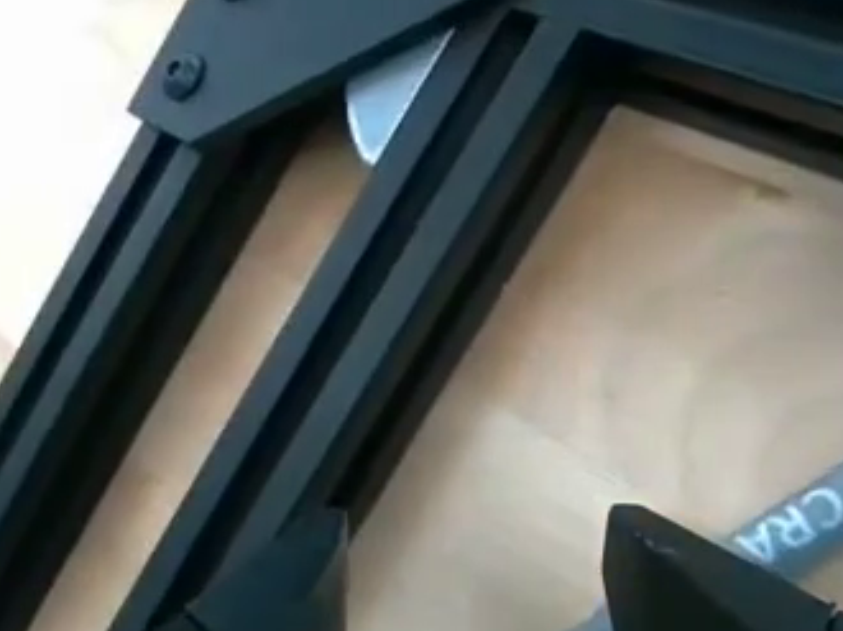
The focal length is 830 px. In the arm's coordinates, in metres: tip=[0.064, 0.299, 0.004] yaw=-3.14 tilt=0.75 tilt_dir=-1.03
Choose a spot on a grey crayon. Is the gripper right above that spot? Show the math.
Grey crayon: pixel (828, 519)
Where the gripper would land: (513, 562)
Offset right in the image: about 0.043 m
Offset up in the image: about 0.003 m
Image right, in the arm's axes = (cos(yaw), sin(yaw)) = (cos(-3.14), sin(-3.14)) = (-1.000, -0.002)
Image up, in the arm's axes = (-sin(yaw), cos(yaw)) = (0.002, -1.000)
Move = offset right * image right + offset up * image up = 0.043 * (-1.000, -0.002) + 0.003 * (0.002, -1.000) = (-0.043, -0.003) m
New position = tip + move = (0.064, 0.299) + (-0.043, -0.003) = (0.021, 0.296) m
Distance to move = sqrt((-0.043)^2 + (-0.003)^2) = 0.043 m
Lined up (within 0.02 m)? 0.043 >= 0.02, so no
